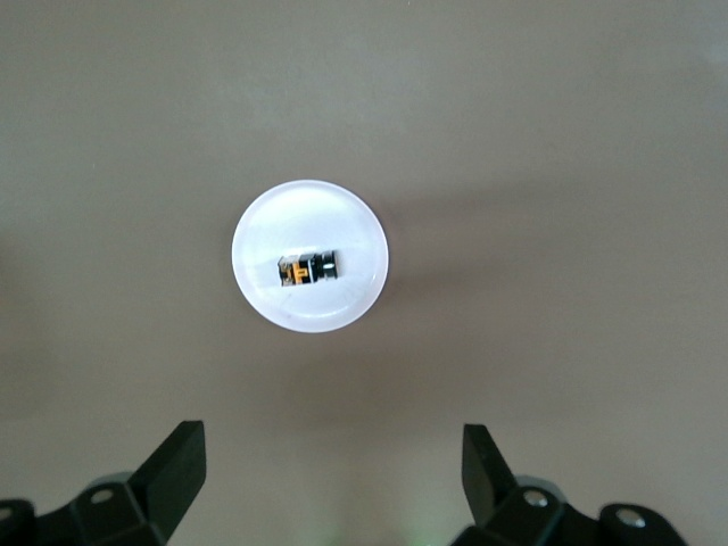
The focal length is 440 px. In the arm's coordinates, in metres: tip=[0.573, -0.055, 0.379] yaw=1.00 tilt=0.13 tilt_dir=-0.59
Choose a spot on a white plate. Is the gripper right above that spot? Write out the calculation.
White plate: at (302, 216)
Spot straight below the gripper: (355, 247)
Offset right in the image ≈ -0.061 m
Offset up in the image ≈ 0.038 m
Image right, in the arm's axes = (cos(yaw), sin(yaw)) = (cos(1.00), sin(1.00)) = (0.540, 0.841)
Image up, in the arm's axes = (-sin(yaw), cos(yaw)) = (-0.841, 0.540)
Move = offset right × image right + offset up × image up = -0.061 × (0.540, 0.841) + 0.038 × (-0.841, 0.540) = (-0.065, -0.031) m
Target = tip + move = (0.573, -0.055) + (-0.065, -0.031) = (0.508, -0.086) m
Length of the move = √((-0.065)² + (-0.031)²) = 0.072 m
Lined up (within 0.02 m)? 0.072 ≥ 0.02, so no
